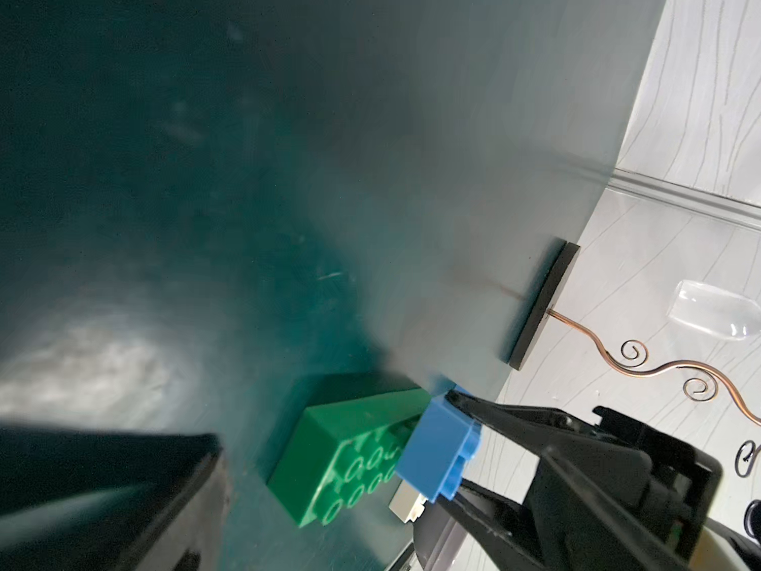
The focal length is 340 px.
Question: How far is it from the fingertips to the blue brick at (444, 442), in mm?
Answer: 52 millimeters.

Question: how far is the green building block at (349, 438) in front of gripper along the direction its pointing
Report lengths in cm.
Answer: 2.1 centimeters.

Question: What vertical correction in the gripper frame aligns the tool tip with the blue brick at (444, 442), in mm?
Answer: 29 millimeters down.

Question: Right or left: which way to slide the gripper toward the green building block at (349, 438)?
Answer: Left.

